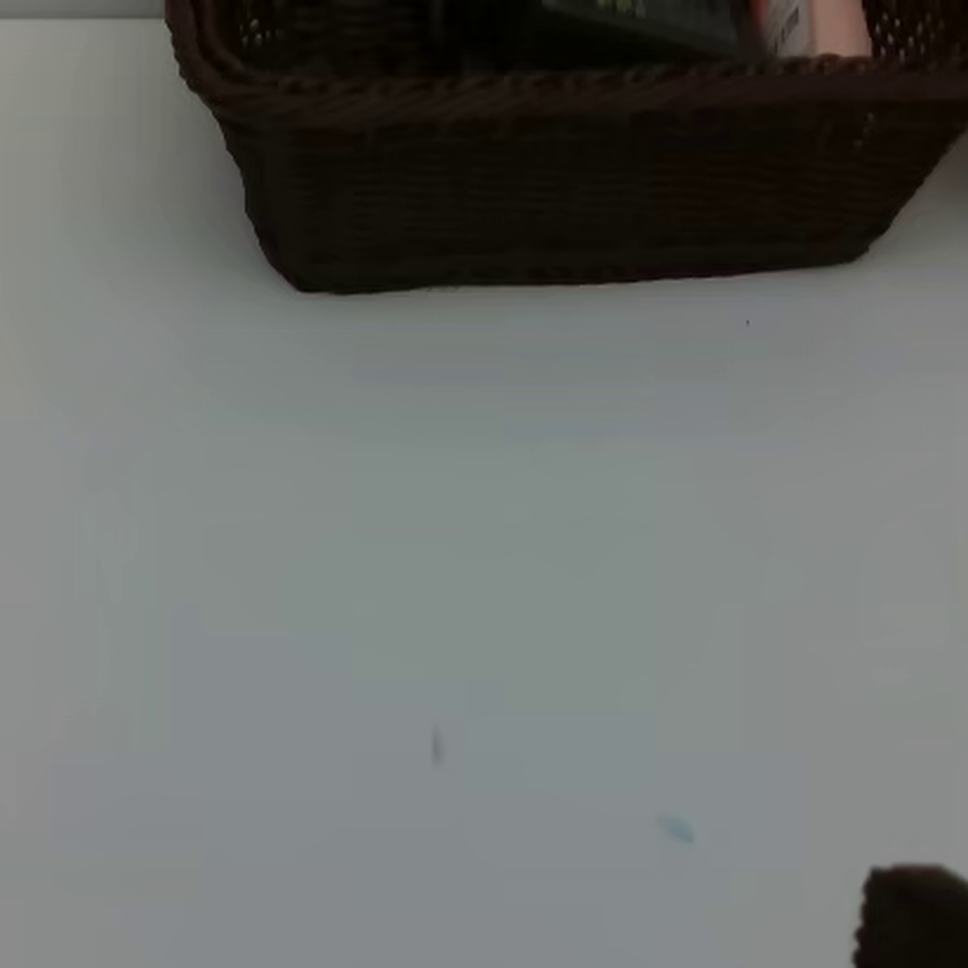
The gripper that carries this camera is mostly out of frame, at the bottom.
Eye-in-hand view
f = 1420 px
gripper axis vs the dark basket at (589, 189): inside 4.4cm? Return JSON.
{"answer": false}
